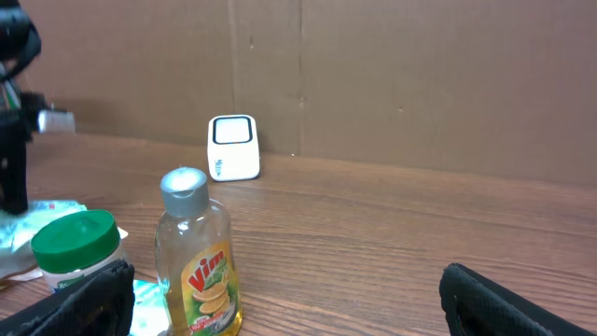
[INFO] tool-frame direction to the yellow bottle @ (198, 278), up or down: down
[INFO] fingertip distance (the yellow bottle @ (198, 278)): 15.9 centimetres
